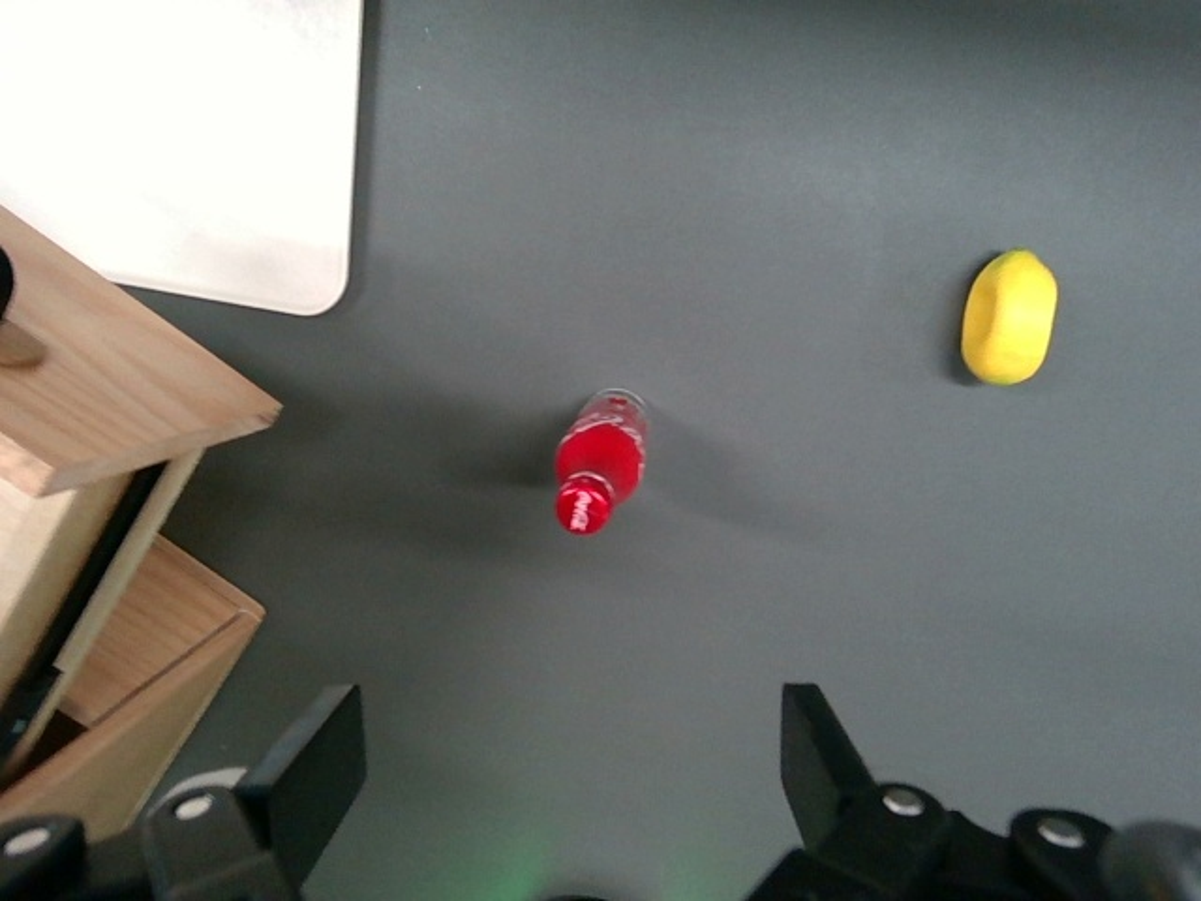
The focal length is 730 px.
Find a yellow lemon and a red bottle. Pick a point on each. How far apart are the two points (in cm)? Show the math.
Yellow lemon: pixel (1010, 299), depth ≈ 45.0 cm
Red bottle: pixel (603, 449), depth ≈ 41.0 cm
Difference across the image ≈ 27.2 cm
Depth difference = 45.0 − 41.0 = 4.0 cm
Distance = √(difference across the image² + depth difference²) = √(27.2² + 4.0²) = 27.5 cm
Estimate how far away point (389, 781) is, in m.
0.652
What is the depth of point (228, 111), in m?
0.508
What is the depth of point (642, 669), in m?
0.596
